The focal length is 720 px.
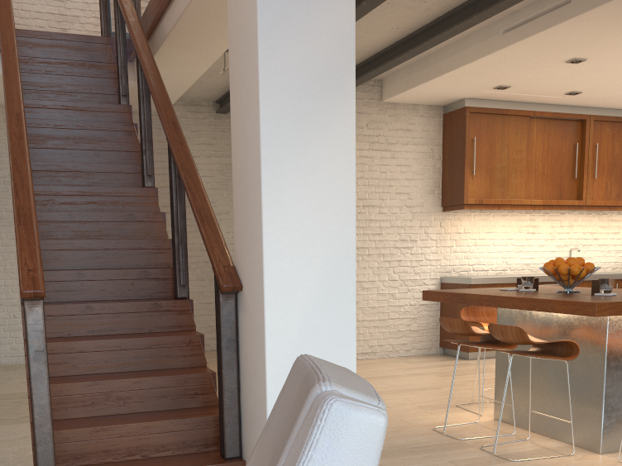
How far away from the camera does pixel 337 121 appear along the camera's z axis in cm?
333

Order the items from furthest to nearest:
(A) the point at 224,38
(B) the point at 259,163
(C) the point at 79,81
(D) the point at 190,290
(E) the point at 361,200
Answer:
(E) the point at 361,200, (C) the point at 79,81, (A) the point at 224,38, (D) the point at 190,290, (B) the point at 259,163

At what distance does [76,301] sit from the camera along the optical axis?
4353 millimetres

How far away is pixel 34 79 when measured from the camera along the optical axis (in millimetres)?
6511

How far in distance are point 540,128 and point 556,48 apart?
2.34 metres

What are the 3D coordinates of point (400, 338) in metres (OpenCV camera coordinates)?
(1.04, 1.20, 8.27)

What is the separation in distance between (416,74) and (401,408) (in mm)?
3612

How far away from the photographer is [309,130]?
3.28m

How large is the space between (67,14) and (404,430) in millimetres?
6288

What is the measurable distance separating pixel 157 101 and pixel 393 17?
7.60 ft

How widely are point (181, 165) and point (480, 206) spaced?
473cm

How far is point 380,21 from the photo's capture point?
6.30 metres

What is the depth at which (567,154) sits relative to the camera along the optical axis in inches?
343

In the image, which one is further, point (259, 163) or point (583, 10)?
point (583, 10)

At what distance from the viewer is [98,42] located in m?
7.18

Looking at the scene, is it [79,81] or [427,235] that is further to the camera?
[427,235]

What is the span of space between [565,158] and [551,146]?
0.24 meters

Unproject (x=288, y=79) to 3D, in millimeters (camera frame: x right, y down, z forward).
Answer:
(-98, -634, 3248)

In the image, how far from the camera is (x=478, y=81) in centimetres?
742

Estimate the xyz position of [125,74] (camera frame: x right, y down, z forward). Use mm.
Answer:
(-1528, -1271, 6275)

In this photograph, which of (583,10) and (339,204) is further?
(583,10)

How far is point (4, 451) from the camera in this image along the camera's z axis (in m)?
4.28

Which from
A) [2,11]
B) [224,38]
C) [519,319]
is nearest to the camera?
[519,319]
